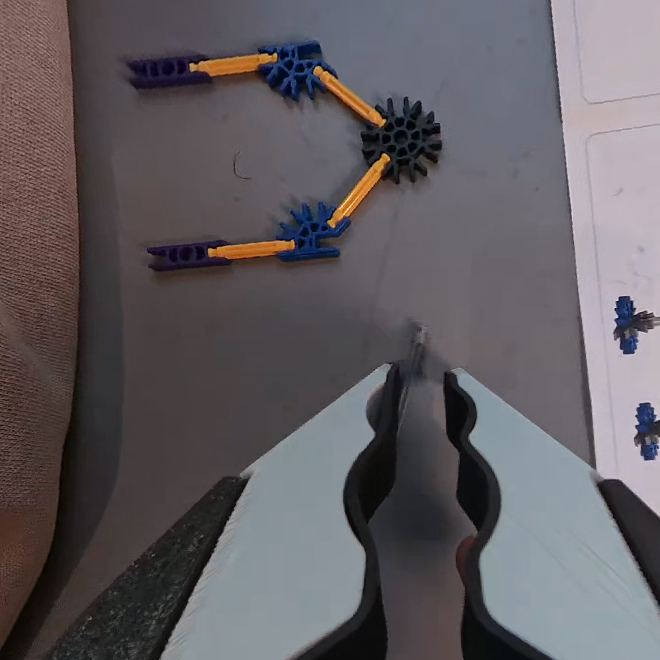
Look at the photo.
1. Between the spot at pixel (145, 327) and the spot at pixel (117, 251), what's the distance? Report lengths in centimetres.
2.4 centimetres
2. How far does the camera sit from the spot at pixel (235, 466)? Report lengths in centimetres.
16.0 centimetres
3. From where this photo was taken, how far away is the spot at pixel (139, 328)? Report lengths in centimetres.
17.4 centimetres
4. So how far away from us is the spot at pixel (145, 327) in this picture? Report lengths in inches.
6.8 inches
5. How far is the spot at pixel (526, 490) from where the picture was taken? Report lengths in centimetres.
8.5 centimetres
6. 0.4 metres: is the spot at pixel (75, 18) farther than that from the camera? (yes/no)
No
